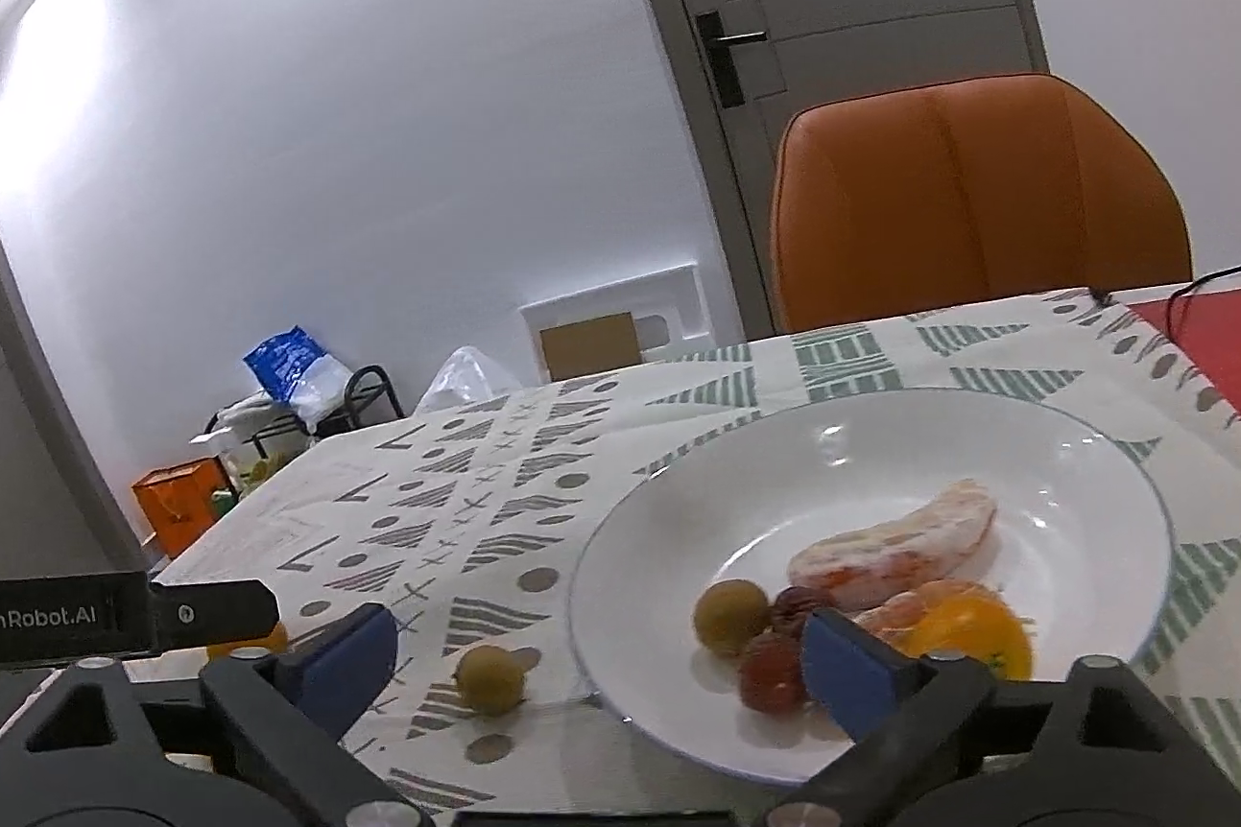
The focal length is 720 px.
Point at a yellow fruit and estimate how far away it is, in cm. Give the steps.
Position in the image: (491, 681)
Endpoints: (464, 654), (516, 707)
Span in the image = √((516 - 464)² + (707 - 654)²) = 74 px
Physical span ≈ 2.8 cm
Distance = focal length · physical span / span in the image = 720 · 2.8 / 74 = 27.2 cm
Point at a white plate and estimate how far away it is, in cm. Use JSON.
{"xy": [1079, 547], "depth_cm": 20.8}
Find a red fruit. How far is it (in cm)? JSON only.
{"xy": [769, 673], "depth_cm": 20.7}
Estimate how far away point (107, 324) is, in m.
2.213
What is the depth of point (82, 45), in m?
1.721
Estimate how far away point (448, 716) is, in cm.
26.5
